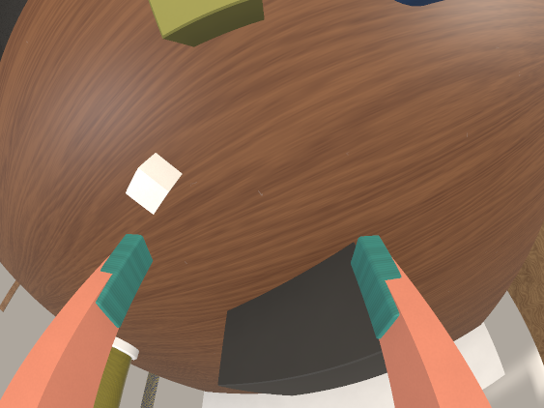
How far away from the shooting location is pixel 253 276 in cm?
13.9

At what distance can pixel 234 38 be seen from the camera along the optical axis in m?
0.065

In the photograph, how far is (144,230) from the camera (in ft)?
0.386

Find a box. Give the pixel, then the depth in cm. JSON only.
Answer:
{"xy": [302, 335], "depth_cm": 10.3}

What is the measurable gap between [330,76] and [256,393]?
84.1 cm

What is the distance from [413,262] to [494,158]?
98 mm

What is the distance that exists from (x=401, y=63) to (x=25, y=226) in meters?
0.336

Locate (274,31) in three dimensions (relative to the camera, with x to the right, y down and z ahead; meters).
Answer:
(0.001, -0.065, 0.063)

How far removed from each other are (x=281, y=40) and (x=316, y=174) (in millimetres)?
60

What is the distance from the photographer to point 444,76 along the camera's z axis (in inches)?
2.65

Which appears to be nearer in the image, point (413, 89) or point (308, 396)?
point (413, 89)

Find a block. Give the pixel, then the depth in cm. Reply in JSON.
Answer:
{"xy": [153, 183], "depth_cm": 8.0}

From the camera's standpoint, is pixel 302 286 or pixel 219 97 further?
pixel 302 286

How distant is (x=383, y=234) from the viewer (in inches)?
4.71

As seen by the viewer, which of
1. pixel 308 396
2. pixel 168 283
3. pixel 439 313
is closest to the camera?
pixel 168 283

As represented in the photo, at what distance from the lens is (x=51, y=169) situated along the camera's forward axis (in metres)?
0.091

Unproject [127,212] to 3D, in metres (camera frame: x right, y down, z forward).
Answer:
(-0.086, 0.005, 0.110)

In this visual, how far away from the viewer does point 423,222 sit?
0.116 m

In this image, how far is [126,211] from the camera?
109 millimetres
